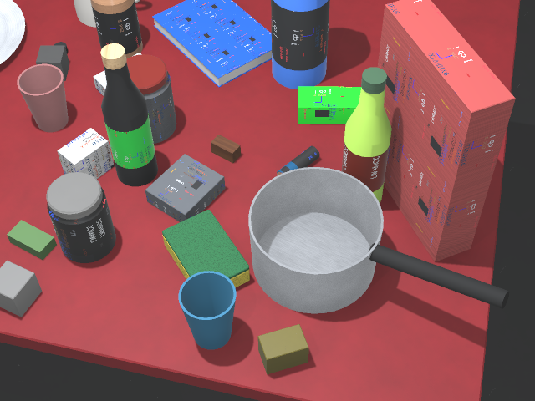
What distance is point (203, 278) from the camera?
40.34 inches

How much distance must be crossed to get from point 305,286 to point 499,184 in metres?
0.364

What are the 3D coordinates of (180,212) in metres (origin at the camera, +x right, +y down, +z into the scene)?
(-0.119, 0.017, 1.156)

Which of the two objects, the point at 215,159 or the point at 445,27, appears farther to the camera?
the point at 215,159

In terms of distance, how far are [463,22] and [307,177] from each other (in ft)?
1.649

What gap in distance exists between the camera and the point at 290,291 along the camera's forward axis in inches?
41.45

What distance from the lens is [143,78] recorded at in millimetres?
1192

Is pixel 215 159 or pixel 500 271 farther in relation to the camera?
pixel 500 271

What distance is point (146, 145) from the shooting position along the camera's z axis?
3.843 ft

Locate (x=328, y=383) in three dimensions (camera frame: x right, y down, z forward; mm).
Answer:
(74, 222, 1024)

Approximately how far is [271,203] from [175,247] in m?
0.140

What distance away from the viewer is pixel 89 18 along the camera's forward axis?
1.434 metres

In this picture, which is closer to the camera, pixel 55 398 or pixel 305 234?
pixel 305 234

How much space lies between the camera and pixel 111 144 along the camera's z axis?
3.828ft

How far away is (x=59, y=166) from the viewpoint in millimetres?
1248

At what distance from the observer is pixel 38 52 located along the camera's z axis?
134.8 cm

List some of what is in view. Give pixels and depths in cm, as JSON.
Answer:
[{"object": "cup", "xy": [208, 302], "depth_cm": 105.9}]

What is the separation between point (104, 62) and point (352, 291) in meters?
0.425
